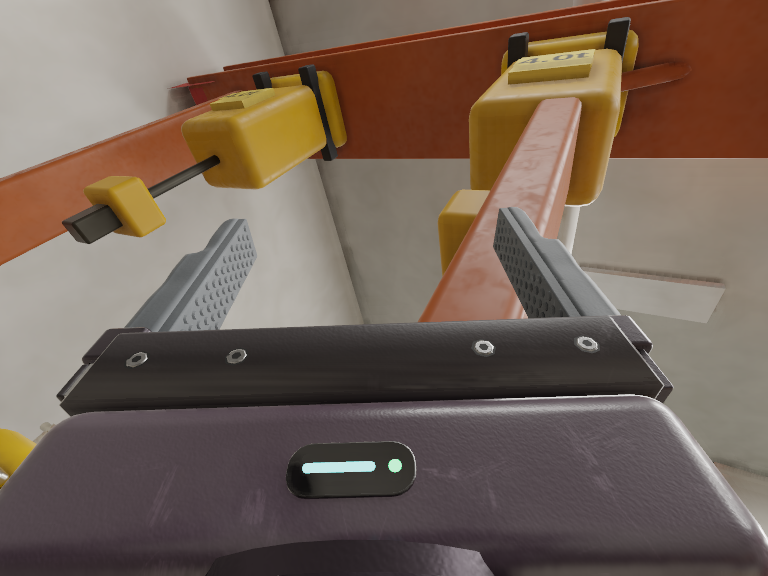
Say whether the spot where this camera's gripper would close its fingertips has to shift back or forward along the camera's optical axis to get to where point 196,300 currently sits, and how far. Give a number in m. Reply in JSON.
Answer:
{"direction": "back", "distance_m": 0.049}

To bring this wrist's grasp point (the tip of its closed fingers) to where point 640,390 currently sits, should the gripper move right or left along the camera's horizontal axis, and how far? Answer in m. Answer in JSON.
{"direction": "right", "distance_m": 0.051}

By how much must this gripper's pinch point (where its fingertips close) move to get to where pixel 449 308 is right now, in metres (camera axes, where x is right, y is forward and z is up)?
(0.072, 0.201, -0.046)

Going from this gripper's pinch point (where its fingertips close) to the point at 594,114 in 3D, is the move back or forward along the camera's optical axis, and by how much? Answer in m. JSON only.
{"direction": "forward", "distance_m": 0.662}

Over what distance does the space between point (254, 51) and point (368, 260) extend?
2.199 metres

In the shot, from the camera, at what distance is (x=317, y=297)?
3.929m

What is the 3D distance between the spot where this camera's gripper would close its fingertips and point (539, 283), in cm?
7.6

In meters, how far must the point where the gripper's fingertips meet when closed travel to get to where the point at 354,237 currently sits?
3.870

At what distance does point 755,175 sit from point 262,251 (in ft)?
11.345

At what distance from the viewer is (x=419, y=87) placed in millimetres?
1590

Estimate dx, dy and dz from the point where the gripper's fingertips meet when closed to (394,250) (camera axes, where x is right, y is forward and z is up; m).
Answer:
(0.118, 3.670, 0.380)

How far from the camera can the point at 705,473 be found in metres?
0.050

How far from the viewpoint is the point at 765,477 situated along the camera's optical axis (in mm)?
3518

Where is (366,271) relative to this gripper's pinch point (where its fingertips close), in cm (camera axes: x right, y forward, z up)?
(-20.5, 409.1, 17.2)

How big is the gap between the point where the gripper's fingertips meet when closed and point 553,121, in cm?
74.6

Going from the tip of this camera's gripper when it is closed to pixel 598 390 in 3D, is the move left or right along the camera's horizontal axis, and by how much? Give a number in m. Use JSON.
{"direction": "right", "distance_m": 0.043}

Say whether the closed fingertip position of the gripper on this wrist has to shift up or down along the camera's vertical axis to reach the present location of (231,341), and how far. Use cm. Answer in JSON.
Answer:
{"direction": "down", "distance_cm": 3.7}

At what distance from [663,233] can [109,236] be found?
3.642m

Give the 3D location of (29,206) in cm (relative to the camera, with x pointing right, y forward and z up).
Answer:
(-130.6, 130.8, 30.0)

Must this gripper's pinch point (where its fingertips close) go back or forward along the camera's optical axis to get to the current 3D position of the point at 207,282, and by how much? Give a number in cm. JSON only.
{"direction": "back", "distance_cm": 4.1}
